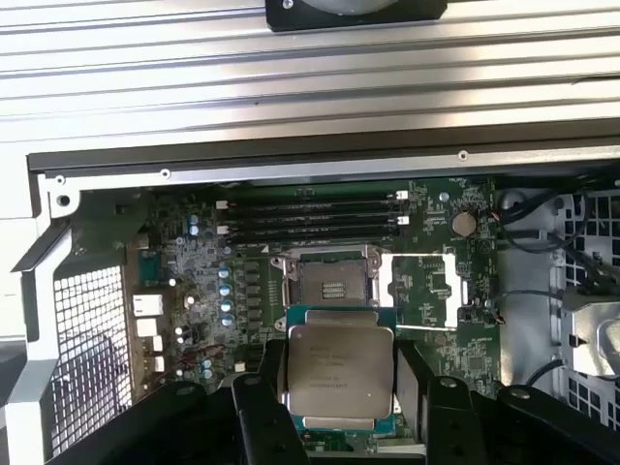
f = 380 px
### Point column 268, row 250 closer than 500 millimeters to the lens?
Yes

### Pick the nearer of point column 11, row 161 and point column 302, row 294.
point column 11, row 161

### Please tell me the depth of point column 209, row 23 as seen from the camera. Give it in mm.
348

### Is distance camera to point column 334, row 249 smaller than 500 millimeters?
Yes

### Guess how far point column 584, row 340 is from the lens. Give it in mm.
248

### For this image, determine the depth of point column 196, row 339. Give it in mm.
326

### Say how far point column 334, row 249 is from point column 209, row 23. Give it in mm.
236

